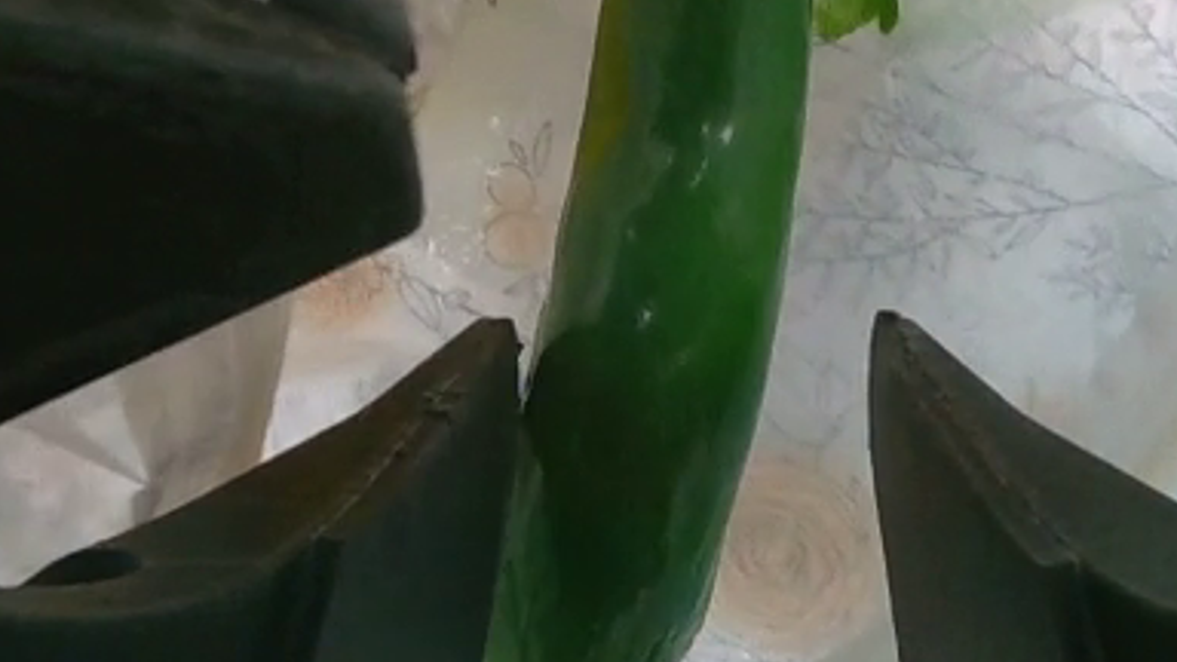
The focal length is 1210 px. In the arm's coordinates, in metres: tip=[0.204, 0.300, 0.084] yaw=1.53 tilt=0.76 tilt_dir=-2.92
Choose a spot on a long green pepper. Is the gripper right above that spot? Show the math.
Long green pepper: pixel (657, 332)
Going straight down, the gripper lands at: (691, 349)
Offset right in the picture ≈ -0.001 m
Offset up in the picture ≈ 0.005 m
Picture right, in the arm's axes = (cos(yaw), sin(yaw)) = (cos(1.53), sin(1.53)) = (0.041, 0.999)
Picture up, in the arm's axes = (-sin(yaw), cos(yaw)) = (-0.999, 0.041)
Move = offset right * picture right + offset up * picture up = -0.001 * (0.041, 0.999) + 0.005 * (-0.999, 0.041) = (-0.005, -0.001) m
Target = tip + move = (0.204, 0.300) + (-0.005, -0.001) = (0.199, 0.299) m
Length of the move = sqrt((-0.005)^2 + (-0.001)^2) = 0.005 m
Lined up (within 0.02 m)? 0.005 < 0.02, so yes
